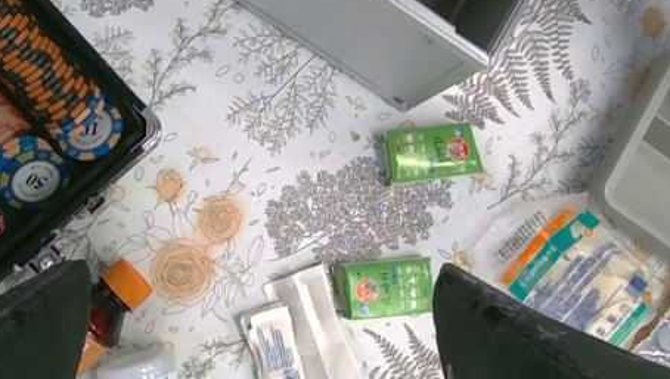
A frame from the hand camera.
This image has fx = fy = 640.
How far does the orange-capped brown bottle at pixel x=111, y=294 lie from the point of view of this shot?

about 351 mm

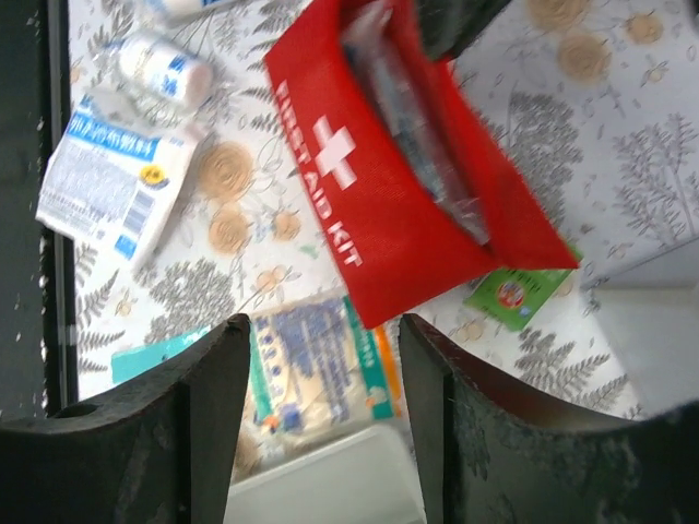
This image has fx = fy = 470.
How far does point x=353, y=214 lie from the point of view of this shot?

about 243 mm

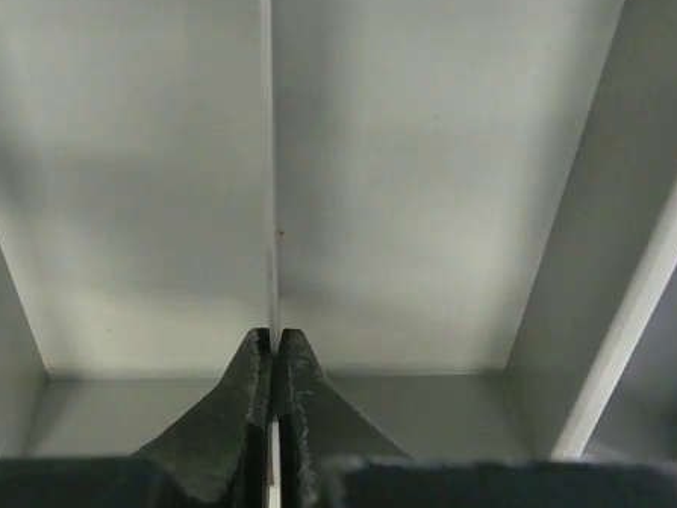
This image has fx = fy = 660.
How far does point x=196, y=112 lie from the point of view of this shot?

about 149 mm

